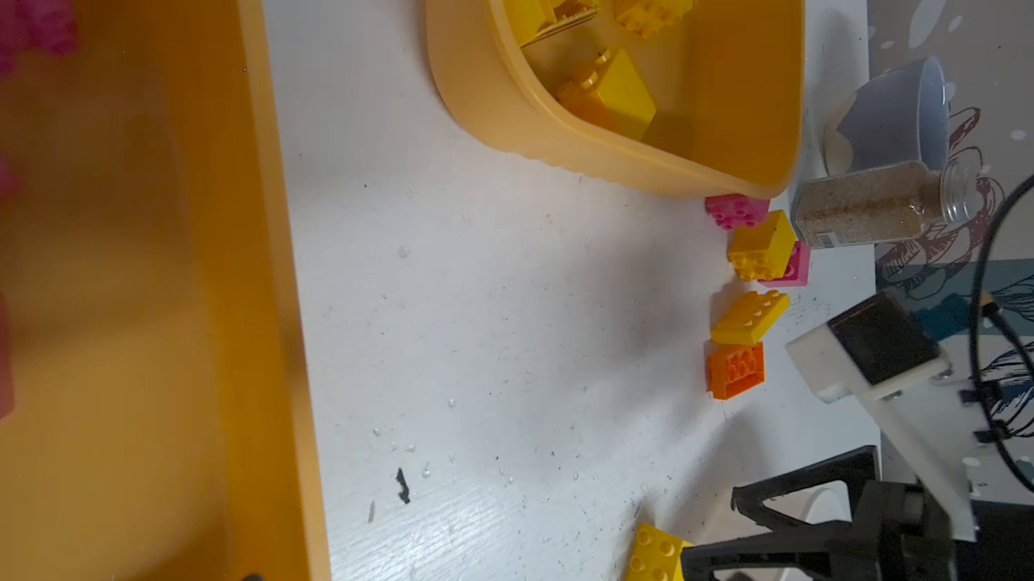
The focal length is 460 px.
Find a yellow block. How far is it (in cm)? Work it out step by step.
Position in the image: (607, 96)
Edges: (584, 67), (644, 132)
Size in pixels = sqrt((644 - 584)^2 + (132 - 67)^2) = 88 px
Real size: about 4.6 cm
Depth = focal length * real size / size in pixels = 460 * 4.6 / 88 = 24.0 cm
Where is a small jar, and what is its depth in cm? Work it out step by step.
Position in the image: (885, 204)
Edges: (880, 167), (894, 240)
Size in pixels = sqrt((894 - 880)^2 + (240 - 167)^2) = 74 px
Real size: about 5.9 cm
Depth = focal length * real size / size in pixels = 460 * 5.9 / 74 = 36.7 cm
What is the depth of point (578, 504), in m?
0.28
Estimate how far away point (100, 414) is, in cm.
14.4
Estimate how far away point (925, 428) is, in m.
0.19
